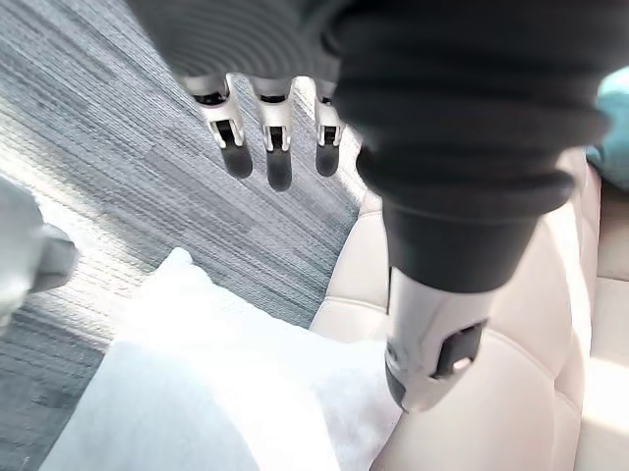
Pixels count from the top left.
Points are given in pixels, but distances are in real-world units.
**What's the straight distance from the spot at x=334, y=167 over to the spot at x=574, y=397?**
about 65.2 cm

**Farther one, the spot at x=200, y=75 or the spot at x=132, y=67?**
the spot at x=132, y=67

**Do you think the spot at x=367, y=287 or the spot at x=93, y=302 is closer to the camera?**
the spot at x=93, y=302

**Estimate the distance from the camera to the spot at x=380, y=393.**
about 30.6 cm

**Between the spot at x=334, y=167 and the spot at x=574, y=397, which is further from where the shot was taken?**
the spot at x=574, y=397

